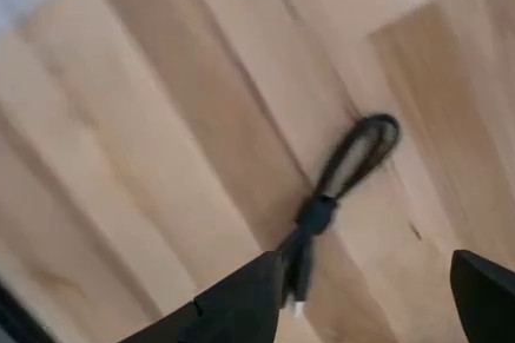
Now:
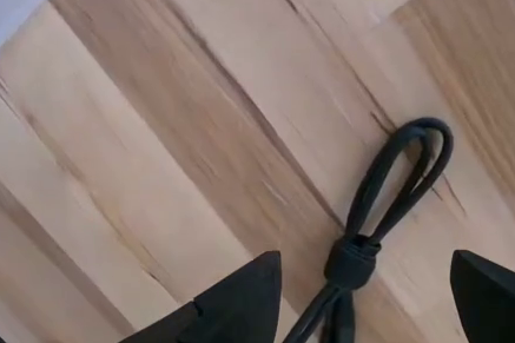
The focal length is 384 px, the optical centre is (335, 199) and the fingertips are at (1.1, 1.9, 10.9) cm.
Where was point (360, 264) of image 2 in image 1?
[322, 216]
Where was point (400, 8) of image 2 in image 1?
[374, 33]
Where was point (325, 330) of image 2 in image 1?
[290, 267]
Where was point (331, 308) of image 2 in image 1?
[296, 249]
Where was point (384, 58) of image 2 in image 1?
[358, 66]
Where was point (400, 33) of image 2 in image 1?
[372, 50]
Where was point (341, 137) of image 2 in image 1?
[317, 119]
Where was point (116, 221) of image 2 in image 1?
[120, 165]
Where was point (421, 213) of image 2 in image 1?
[373, 184]
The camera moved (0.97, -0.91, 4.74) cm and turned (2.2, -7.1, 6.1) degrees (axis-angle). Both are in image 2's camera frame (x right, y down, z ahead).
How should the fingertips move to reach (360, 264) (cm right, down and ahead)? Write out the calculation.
Match in image 1: (322, 216)
Lens distortion: small
With the camera's turn undone = (322, 216) rotated by (-2.2, 7.1, -6.1) degrees = (372, 230)
Shift in y = 230 − 264 = -34 px
Pixels from centre = 230 − 199 = 31 px
Depth = (focal length × move down − pixels from centre × move ahead) / shift = (384 × (-0.91) − 31 × 4.74) / (-34) = (-349.44 − 146.94) / (-34) = -496.38 / (-34) = 14.6 cm
Right of the camera = (x − centre x) × depth / focal length = (360 − 335) × 14.6 / 384 = 1.0 cm
Down from the camera = (y − centre y) × depth / focal length = (264 − 199) × 14.6 / 384 = 2.5 cm
Offset = (right, down, depth) − fingertips = (1.0, 2.5, 14.6) − (1.1, 1.9, 10.9) = (-0.1, 0.6, 3.7) cm
Would closing now pinch that exact spot? no
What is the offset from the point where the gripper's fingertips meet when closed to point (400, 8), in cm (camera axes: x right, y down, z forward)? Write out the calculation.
Match in image 1: (374, 33)
Lens distortion: small
With the camera's turn undone = (374, 33) rotated by (-2.2, 7.1, -6.1) degrees = (405, 42)
Shift in y = 42 − 8 = 34 px
Pixels from centre = 42 − 199 = -157 px
Depth = (focal length × move down − pixels from centre × move ahead) / shift = (384 × (-0.91) − (-157) × 4.74) / 34 = (-349.44 − (-744.18)) / 34 = 394.74 / 34 = 11.6 cm
Right of the camera = (x − centre x) × depth / focal length = (400 − 335) × 11.6 / 384 = 2.0 cm
Down from the camera = (y − centre y) × depth / focal length = (8 − 199) × 11.6 / 384 = -5.8 cm
Offset = (right, down, depth) − fingertips = (2.0, -5.8, 11.6) − (1.1, 1.9, 10.9) = (0.9, -7.7, 0.7) cm
Would closing now pinch that exact spot? no
